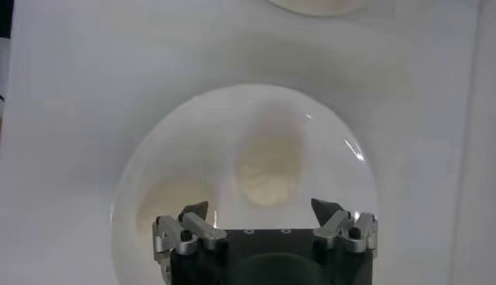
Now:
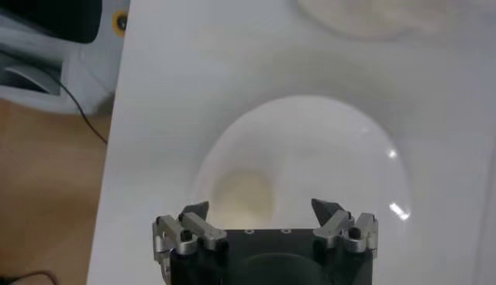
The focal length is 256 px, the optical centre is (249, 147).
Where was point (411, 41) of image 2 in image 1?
[368, 16]
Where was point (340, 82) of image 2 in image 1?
[290, 65]
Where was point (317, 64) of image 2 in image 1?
[262, 45]
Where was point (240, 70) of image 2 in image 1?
[168, 55]
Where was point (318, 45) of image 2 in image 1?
[262, 22]
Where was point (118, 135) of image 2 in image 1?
[13, 141]
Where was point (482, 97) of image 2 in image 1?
[447, 77]
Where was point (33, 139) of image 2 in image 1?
out of view
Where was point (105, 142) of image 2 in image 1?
hidden
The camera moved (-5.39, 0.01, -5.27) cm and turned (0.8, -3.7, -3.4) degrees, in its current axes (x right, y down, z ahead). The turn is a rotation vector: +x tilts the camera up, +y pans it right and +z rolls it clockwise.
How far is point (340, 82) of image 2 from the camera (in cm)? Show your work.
Match in image 1: (290, 65)
Lens distortion: small
Without the rotation = (290, 65) rotated by (-0.8, 3.7, 3.4) degrees = (312, 71)
Shift in x = 312 - 340 = -28 px
Pixels from centre = 312 - 249 = 63 px
Depth = (focal length * move right - pixels from centre * move ahead) / shift = (256 * (-5.39) - 63 * (-5.27)) / (-28) = (-1379.84 - (-332.01)) / (-28) = -1047.83 / (-28) = 37.4 cm
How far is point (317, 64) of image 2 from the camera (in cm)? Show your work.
Match in image 1: (262, 45)
Lens distortion: small
Without the rotation = (262, 45) rotated by (-0.8, 3.7, 3.4) degrees = (284, 50)
Shift in x = 284 - 317 = -33 px
Pixels from centre = 284 - 249 = 35 px
Depth = (focal length * move right - pixels from centre * move ahead) / shift = (256 * (-5.39) - 35 * (-5.27)) / (-33) = (-1379.84 - (-184.45)) / (-33) = -1195.39 / (-33) = 36.2 cm
